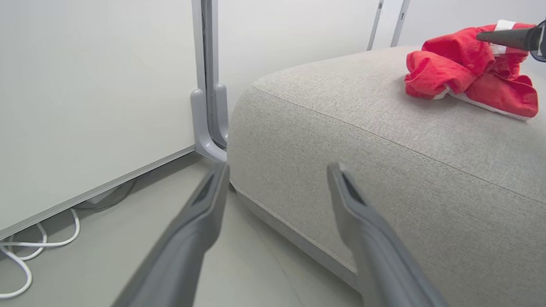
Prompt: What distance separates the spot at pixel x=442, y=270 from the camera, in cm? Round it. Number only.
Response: 30

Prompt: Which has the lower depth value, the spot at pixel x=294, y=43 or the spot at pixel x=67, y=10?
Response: spot at pixel x=67, y=10

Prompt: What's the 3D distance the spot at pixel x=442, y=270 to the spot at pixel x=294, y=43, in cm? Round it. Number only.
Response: 85

